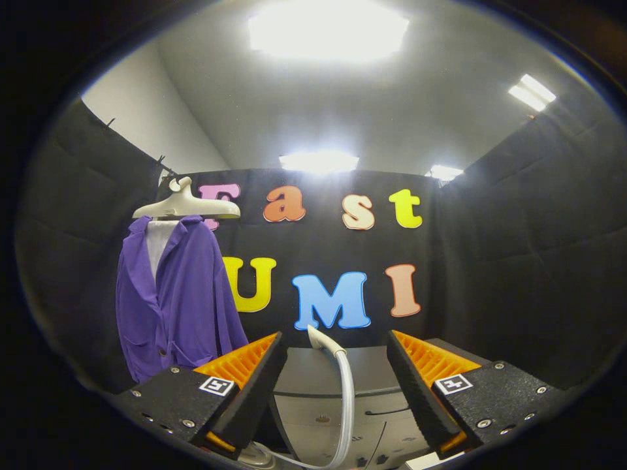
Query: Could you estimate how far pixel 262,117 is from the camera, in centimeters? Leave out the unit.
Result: 229.0
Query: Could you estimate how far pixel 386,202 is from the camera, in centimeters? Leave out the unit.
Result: 110.4
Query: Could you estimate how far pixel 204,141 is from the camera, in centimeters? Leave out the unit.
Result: 252.2
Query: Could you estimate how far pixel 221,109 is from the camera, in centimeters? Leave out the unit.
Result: 202.7
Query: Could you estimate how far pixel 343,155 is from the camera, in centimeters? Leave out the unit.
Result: 313.5
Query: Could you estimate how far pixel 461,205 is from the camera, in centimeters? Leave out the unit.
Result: 81.9
